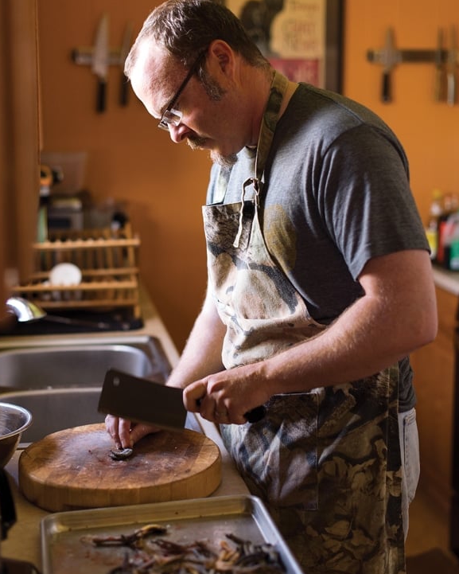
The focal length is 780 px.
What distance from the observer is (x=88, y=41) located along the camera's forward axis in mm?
2928

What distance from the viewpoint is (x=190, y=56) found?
1.28 m

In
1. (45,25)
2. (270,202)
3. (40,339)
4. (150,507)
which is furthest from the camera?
(45,25)

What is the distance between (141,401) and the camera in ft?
3.86

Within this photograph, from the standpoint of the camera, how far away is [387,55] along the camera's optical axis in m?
3.13

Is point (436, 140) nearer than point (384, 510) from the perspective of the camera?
No

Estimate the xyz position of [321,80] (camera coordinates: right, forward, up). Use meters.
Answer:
(0.36, 3.10, 0.81)

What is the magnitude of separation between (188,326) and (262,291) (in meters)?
1.89

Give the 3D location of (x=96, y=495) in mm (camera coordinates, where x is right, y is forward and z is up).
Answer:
(-187, 1101, -293)

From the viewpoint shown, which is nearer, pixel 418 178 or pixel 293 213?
pixel 293 213

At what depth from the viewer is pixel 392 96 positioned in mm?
3173

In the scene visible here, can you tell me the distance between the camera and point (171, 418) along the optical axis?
1186 mm

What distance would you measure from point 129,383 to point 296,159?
0.43 m

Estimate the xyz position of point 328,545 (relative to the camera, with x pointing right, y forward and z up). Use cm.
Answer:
(16, 127, -42)

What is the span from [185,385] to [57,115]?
5.82ft

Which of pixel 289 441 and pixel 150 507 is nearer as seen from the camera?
pixel 150 507

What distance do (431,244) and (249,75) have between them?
1.96 meters

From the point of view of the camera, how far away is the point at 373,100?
3.16 meters

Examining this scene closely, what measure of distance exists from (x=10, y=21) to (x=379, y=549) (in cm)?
102

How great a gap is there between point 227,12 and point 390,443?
2.54ft

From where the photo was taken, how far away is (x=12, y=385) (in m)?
2.12

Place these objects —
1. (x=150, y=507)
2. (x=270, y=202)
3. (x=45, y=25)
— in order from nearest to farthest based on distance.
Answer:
(x=150, y=507) → (x=270, y=202) → (x=45, y=25)

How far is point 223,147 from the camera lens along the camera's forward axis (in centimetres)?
136
